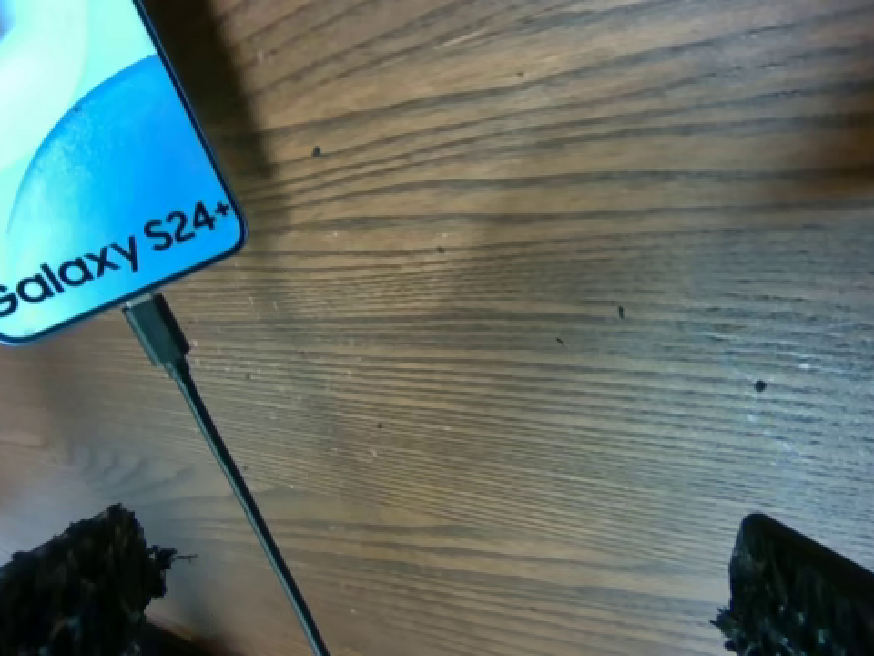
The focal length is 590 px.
1. Should the end effector go left or right so it's aligned with the phone?
Left
